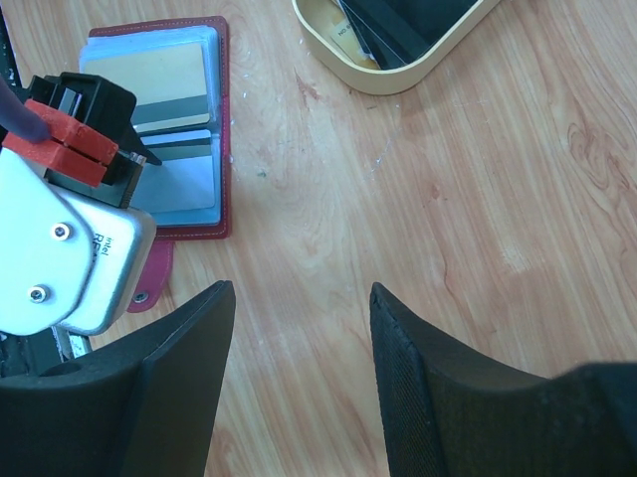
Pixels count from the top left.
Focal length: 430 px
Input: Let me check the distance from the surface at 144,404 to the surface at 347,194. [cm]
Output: It's about 23.0 centimeters.
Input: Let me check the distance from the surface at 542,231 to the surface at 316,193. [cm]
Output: It's about 14.9 centimeters.
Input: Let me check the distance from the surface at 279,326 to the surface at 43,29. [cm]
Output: It's about 28.9 centimeters.
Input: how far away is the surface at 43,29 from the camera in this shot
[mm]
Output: Close to 321 millimeters.
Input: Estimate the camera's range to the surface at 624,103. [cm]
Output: 27.5 centimeters.
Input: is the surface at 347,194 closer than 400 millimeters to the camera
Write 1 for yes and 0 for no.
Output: 1
